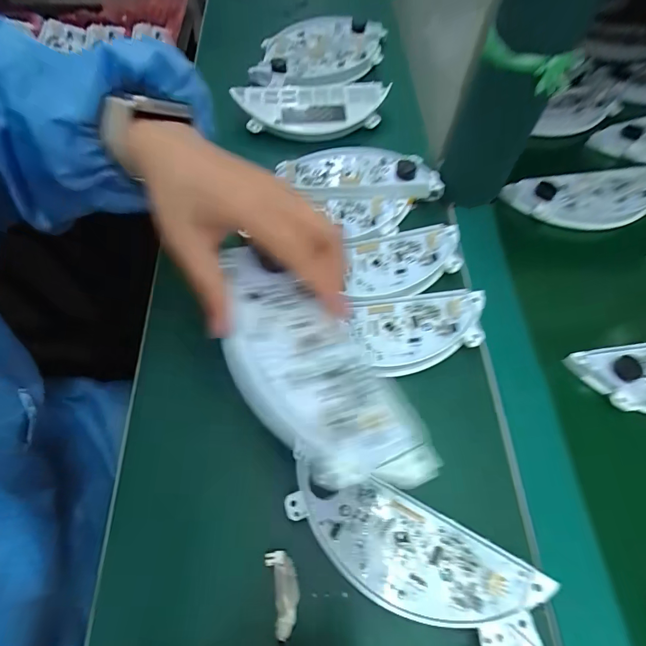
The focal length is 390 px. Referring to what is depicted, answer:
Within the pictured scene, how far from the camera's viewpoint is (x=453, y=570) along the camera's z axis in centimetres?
24.6

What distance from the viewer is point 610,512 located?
16.81 inches

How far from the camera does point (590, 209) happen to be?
0.423m

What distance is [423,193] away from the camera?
40.7cm

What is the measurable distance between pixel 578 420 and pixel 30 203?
0.589 meters

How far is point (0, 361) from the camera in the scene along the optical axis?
29.3 centimetres

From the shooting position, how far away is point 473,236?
43.2cm

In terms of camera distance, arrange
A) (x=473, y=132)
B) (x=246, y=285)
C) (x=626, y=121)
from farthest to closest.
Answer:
(x=626, y=121) → (x=473, y=132) → (x=246, y=285)

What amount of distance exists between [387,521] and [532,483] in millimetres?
292

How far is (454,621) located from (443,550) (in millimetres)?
36

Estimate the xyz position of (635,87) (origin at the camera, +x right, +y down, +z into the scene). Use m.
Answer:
(0.445, -0.336, 0.559)

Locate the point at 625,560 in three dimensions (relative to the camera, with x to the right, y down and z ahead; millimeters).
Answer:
(313, 245, 405)

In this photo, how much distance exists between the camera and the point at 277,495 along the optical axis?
1.022 feet

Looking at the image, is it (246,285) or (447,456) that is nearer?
(246,285)

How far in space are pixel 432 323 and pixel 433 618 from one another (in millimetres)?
205

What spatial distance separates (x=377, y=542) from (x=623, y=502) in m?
0.336

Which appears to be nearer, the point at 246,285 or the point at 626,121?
the point at 246,285

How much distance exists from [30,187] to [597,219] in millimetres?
534

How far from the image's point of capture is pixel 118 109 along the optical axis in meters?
0.240

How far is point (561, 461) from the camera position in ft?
1.498

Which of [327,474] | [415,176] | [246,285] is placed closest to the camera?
[327,474]

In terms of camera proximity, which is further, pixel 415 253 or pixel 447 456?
pixel 447 456

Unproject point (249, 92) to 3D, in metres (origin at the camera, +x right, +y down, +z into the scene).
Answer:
(-0.089, -0.279, 0.474)
